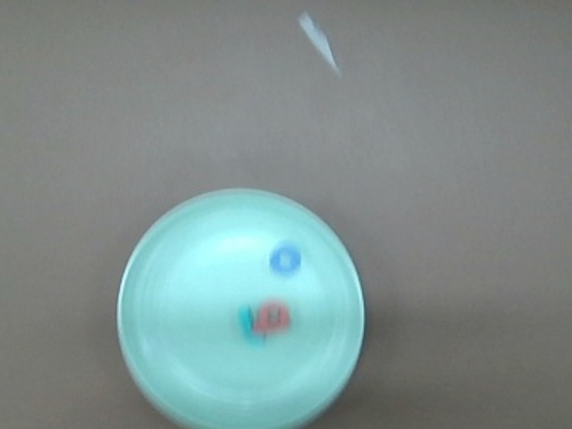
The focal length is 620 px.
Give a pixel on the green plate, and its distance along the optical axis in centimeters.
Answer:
[178,372], 50.4 centimeters

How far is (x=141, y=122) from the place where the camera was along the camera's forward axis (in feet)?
1.69

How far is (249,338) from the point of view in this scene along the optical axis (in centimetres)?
50.8

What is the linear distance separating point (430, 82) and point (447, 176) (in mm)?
76

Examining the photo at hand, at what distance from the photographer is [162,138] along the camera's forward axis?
1.690ft

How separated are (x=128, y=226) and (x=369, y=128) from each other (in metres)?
0.21

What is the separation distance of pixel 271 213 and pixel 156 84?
0.14 m

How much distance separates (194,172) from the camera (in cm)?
51.5

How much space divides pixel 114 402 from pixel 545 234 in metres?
0.39

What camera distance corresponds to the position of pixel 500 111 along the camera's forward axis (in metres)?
0.51

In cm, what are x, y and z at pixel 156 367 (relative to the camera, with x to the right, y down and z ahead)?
(-10.7, 12.6, 49.9)

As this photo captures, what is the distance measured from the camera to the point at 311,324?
0.51 metres

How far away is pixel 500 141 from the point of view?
0.51m

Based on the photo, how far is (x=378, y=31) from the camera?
0.51 metres

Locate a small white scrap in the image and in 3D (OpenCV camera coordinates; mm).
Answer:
(318, 42), at (25, -136, 513)

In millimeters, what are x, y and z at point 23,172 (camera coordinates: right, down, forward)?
(-221, -35, 516)
